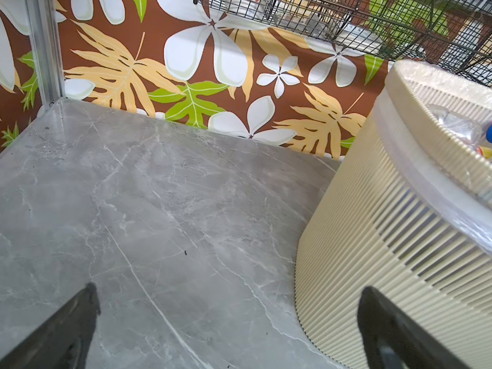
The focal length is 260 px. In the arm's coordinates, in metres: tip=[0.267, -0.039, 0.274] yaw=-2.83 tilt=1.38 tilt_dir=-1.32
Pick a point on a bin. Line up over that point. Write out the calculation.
Bin: at (483, 256)
Where the gripper would land: below the image
Error right in the image ≈ 0.191 m
Error up in the image ≈ 0.057 m
Image right, in the arm's axes = (cos(yaw), sin(yaw)) = (cos(-2.83), sin(-2.83)) = (-0.952, -0.307)
Image up, in the arm's axes = (-sin(yaw), cos(yaw)) = (0.307, -0.952)
Move = error right × image right + error up × image up = 0.191 × (-0.952, -0.307) + 0.057 × (0.307, -0.952) = (-0.164, -0.113) m
Goal = tip + move = (0.267, -0.039) + (-0.164, -0.113) = (0.103, -0.152) m
Length of the move = √((-0.164)² + (-0.113)²) = 0.199 m
Lined up before the move (within 0.02 m)? 0.199 ≥ 0.02, so no
